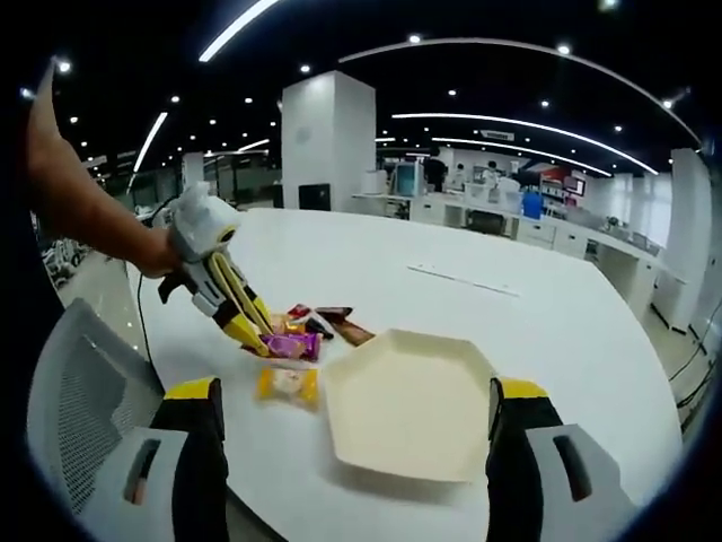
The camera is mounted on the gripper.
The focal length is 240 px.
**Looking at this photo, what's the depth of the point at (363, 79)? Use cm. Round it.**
About 285 cm.

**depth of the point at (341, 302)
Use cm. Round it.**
About 45 cm.

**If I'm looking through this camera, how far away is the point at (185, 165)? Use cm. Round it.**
About 422 cm.

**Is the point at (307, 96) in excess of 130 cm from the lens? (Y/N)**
Y.

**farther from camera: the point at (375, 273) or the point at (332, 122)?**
The point at (332, 122).

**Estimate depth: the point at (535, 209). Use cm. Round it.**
About 179 cm.

